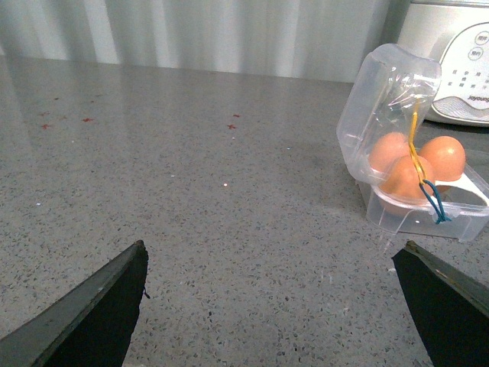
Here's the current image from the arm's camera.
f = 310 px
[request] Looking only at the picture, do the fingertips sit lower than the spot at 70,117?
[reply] yes
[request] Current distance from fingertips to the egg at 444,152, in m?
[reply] 0.257 m
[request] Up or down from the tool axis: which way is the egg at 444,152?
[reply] down
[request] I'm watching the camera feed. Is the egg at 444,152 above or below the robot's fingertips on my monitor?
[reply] above
